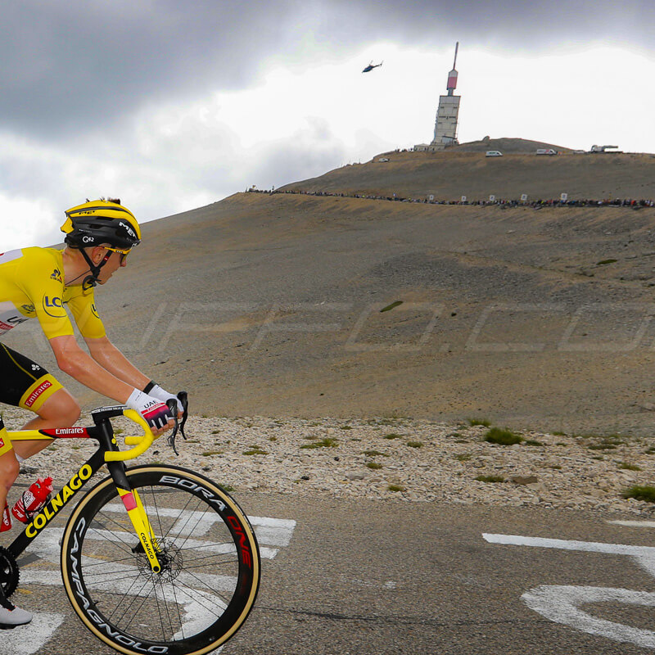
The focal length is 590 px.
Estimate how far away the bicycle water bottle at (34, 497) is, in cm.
304.7
